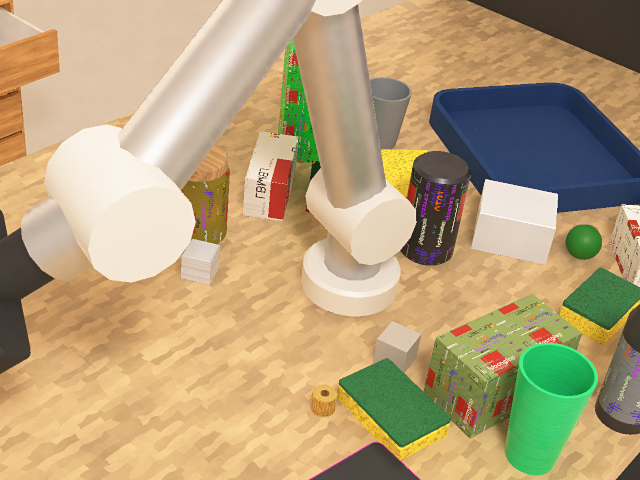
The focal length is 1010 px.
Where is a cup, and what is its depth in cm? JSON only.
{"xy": [546, 411], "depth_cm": 88.9}
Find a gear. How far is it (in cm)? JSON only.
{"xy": [323, 400], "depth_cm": 97.1}
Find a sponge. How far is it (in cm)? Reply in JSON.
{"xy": [393, 408], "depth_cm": 96.5}
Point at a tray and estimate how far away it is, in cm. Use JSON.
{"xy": [539, 143], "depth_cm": 143.5}
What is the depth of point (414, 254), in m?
1.181
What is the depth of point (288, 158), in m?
1.242
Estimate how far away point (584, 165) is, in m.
1.400
